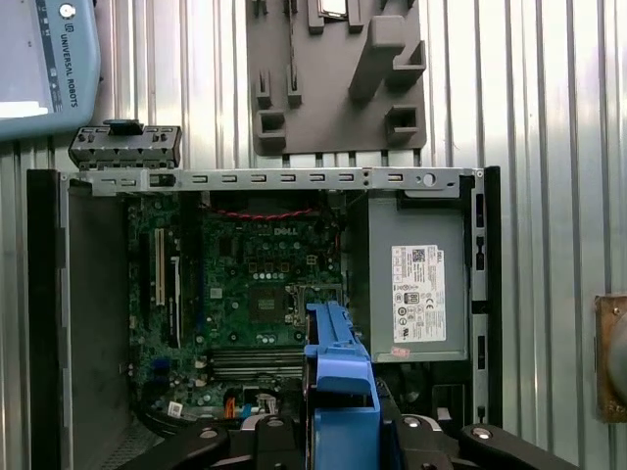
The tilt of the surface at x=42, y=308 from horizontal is 4°.
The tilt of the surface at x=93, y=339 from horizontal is 79°.
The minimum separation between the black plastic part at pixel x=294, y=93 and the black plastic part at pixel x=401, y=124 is 9.8 centimeters.
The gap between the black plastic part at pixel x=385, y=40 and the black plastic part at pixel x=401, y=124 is 2.2 centimeters.
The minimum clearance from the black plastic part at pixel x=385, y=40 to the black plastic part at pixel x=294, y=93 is 5.3 centimeters.
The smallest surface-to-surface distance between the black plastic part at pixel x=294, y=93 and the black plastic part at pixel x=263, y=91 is 1.8 centimeters.
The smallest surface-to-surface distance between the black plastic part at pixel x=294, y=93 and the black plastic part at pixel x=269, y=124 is 2.0 centimeters.
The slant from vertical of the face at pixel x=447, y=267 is 87°.
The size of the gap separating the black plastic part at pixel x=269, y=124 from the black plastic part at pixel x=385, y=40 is 7.8 centimeters.
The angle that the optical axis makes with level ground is 88°.
